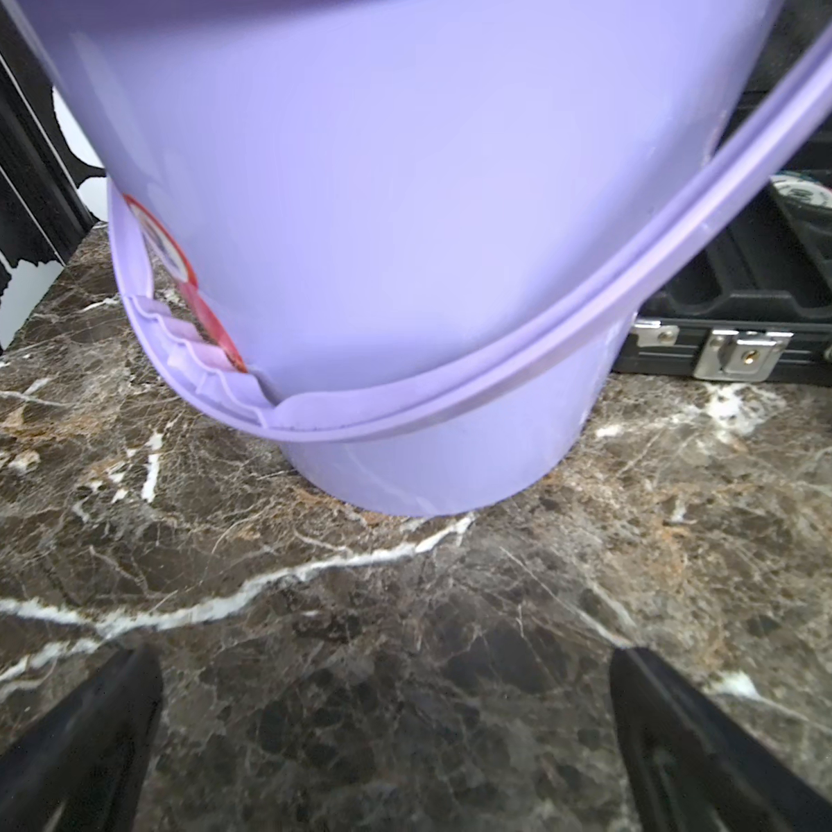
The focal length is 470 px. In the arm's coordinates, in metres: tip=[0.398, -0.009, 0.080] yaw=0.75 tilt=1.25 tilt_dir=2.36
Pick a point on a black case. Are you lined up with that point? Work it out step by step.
Black case: pixel (792, 272)
Going straight down, the gripper lands at: (406, 742)
Offset right in the picture ≈ 0.195 m
Offset up in the picture ≈ 0.170 m
Picture right, in the arm's axes = (cos(yaw), sin(yaw)) = (cos(0.75), sin(0.75)) = (0.732, 0.682)
Picture up, in the arm's axes = (-sin(yaw), cos(yaw)) = (-0.682, 0.732)
Move = offset right · picture right + offset up · picture up = 0.195 · (0.732, 0.682) + 0.170 · (-0.682, 0.732) = (0.027, 0.257) m
Goal = tip + move = (0.398, -0.009) + (0.027, 0.257) = (0.425, 0.248) m
Distance to move = √(0.027² + 0.257²) = 0.258 m
Lined up (within 0.02 m)? 0.258 ≥ 0.02, so no
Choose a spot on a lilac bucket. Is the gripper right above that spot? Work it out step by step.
Lilac bucket: pixel (400, 168)
Going straight down, the gripper lands at: (406, 742)
Offset right in the picture ≈ 0.011 m
Offset up in the picture ≈ 0.047 m
Picture right, in the arm's axes = (cos(yaw), sin(yaw)) = (cos(0.75), sin(0.75)) = (0.732, 0.682)
Picture up, in the arm's axes = (-sin(yaw), cos(yaw)) = (-0.682, 0.732)
Move = offset right · picture right + offset up · picture up = 0.011 · (0.732, 0.682) + 0.047 · (-0.682, 0.732) = (-0.024, 0.042) m
Goal = tip + move = (0.398, -0.009) + (-0.024, 0.042) = (0.374, 0.033) m
Distance to move = √((-0.024)² + 0.042²) = 0.048 m
Lined up (within 0.02 m)? 0.048 ≥ 0.02, so no
